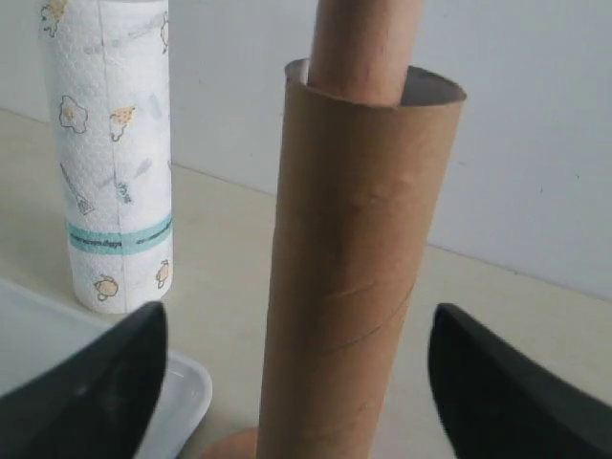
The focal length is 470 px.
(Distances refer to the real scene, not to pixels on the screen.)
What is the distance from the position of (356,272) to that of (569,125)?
38.9 cm

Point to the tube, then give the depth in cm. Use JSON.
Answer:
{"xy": [354, 267], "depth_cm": 13.4}

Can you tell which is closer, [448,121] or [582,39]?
[448,121]

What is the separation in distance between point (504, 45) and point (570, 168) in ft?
0.44

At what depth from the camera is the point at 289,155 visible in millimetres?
132

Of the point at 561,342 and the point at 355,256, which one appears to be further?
the point at 561,342

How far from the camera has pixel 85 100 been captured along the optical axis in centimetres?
31.0

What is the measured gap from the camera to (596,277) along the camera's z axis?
1.618ft

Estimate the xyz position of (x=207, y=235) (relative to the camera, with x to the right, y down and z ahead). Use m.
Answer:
(-0.104, 0.028, 0.509)

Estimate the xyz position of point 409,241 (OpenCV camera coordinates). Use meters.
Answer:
(0.030, 0.009, 0.135)

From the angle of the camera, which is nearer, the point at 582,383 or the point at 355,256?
the point at 355,256

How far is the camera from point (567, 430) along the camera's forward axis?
67mm

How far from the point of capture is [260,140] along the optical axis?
570mm

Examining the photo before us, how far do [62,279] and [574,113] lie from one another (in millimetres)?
482

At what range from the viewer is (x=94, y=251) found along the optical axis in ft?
1.20

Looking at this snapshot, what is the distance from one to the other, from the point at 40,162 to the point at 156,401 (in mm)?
582

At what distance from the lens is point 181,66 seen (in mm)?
565

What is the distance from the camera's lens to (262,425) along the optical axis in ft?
0.64
